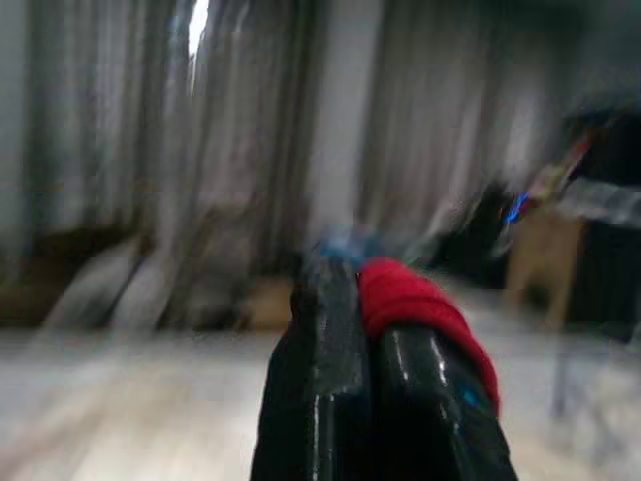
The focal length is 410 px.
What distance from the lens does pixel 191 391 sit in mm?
605
